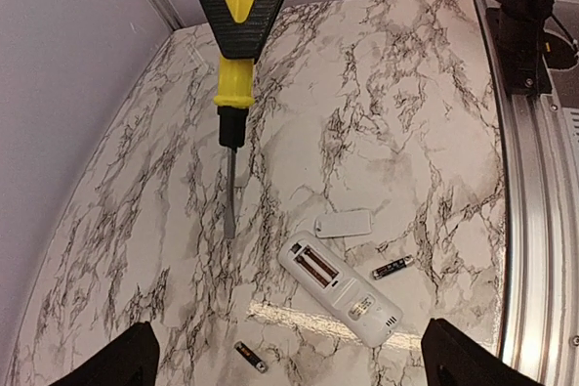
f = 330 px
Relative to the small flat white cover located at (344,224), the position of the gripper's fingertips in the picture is lower.
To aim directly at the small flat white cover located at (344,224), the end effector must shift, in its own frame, down.
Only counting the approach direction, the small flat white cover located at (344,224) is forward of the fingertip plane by 23.0 centimeters.
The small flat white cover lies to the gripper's right.
